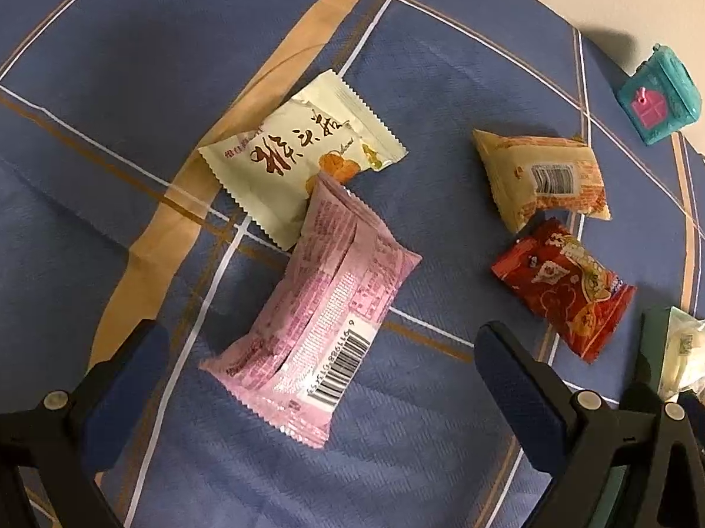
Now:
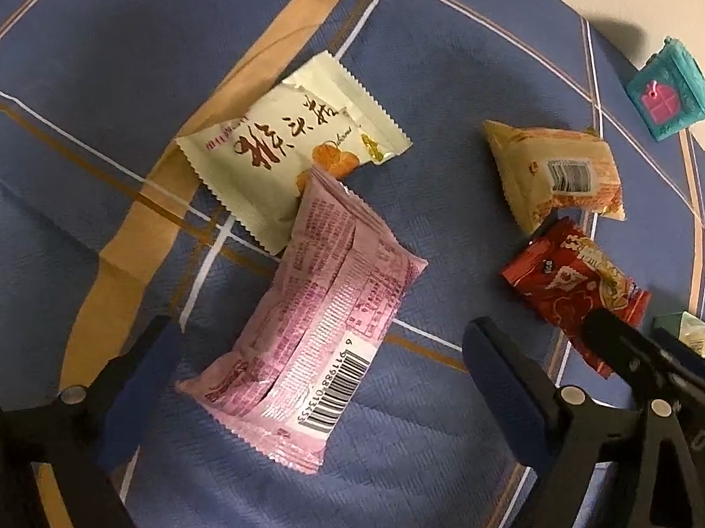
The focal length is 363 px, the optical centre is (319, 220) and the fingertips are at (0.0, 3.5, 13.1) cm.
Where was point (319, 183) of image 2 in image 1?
[325, 187]
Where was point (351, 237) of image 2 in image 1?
[352, 233]
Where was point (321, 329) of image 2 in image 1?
[328, 310]
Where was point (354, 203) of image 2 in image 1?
[355, 204]
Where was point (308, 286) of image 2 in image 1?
[316, 274]
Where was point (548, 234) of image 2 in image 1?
[534, 233]
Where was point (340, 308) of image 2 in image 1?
[344, 293]
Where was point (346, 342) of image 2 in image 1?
[349, 323]
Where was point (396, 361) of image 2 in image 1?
[394, 346]
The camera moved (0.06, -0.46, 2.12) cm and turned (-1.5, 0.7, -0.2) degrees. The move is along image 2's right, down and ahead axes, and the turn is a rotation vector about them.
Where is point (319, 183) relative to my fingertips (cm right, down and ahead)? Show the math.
Same point in image 1: (325, 187)
Lens distortion: small
With the camera's turn undone = (325, 187) rotated by (1.5, -0.7, 0.2) degrees = (321, 177)
Parallax in y = 177 - 183 = -6 px, too small to triangulate
Depth ≈ 13.9 cm
Right of the camera = (x - centre x) * depth / focal length = (319 - 319) * 13.9 / 363 = 0.0 cm
Down from the camera = (y - centre y) * depth / focal length = (183 - 220) * 13.9 / 363 = -1.4 cm
Offset = (right, down, depth) - fingertips = (0.0, -1.4, 13.9) - (0.0, 3.5, 13.1) = (0.0, -4.9, 0.8) cm
Would closing now pinch that exact spot? no
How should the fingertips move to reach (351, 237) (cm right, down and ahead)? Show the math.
Same point in image 1: (352, 233)
Lens distortion: small
With the camera's turn undone = (352, 233) rotated by (1.5, -0.7, 0.2) degrees = (347, 224)
Parallax in y = 224 - 237 = -13 px
Pixels from centre = 224 - 220 = 4 px
Depth = (focal length * move down - pixels from centre * move ahead) / parallax = (363 * (-0.46) - 4 * 2.12) / (-13) = (-166.98 - 8.48) / (-13) = -175.46 / (-13) = 13.5 cm
Right of the camera = (x - centre x) * depth / focal length = (351 - 319) * 13.5 / 363 = 1.2 cm
Down from the camera = (y - centre y) * depth / focal length = (237 - 220) * 13.5 / 363 = 0.6 cm
Offset = (right, down, depth) - fingertips = (1.2, 0.6, 13.5) - (0.0, 3.5, 13.1) = (1.2, -2.9, 0.4) cm
Would closing now pinch that exact spot? no
